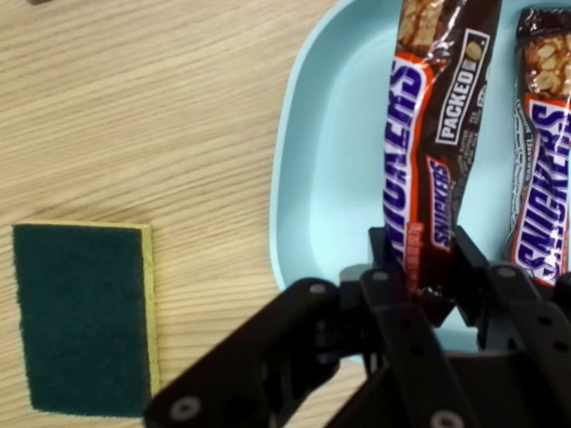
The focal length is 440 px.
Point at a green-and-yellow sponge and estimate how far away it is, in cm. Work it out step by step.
Position in the image: (84, 321)
Opposite edges: (20, 323), (154, 315)
Size in the image = √((154 − 20)² + (323 − 315)²) = 134 px
Actual size ≈ 7.3 cm
Distance = focal length × actual size ÷ size in the image = 440 × 7.3 ÷ 134 = 24.0 cm
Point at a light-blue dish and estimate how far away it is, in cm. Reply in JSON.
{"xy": [347, 159], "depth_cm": 22.6}
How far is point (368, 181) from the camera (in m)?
0.228
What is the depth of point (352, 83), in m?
0.219
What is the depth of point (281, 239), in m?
0.210
